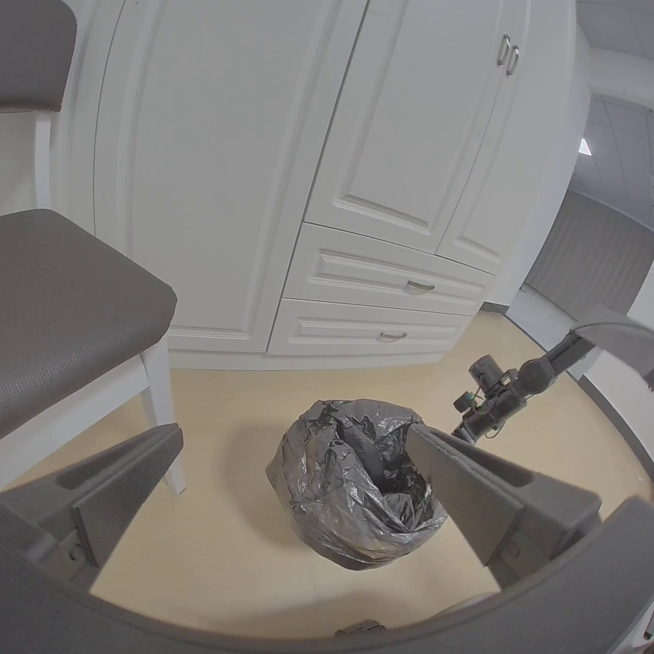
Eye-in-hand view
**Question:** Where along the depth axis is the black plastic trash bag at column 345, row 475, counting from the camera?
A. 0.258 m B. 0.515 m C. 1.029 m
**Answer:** A. 0.258 m

